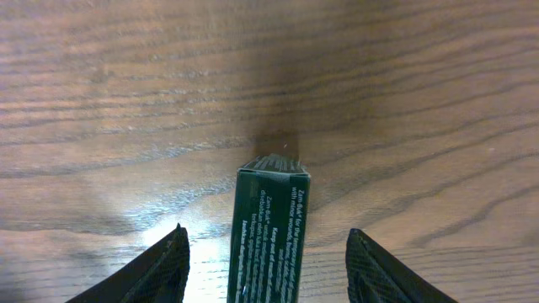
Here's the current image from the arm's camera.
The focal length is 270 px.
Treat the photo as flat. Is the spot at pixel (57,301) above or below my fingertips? below
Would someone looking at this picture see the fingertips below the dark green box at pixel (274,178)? yes
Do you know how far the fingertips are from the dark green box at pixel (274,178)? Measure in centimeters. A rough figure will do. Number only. 3
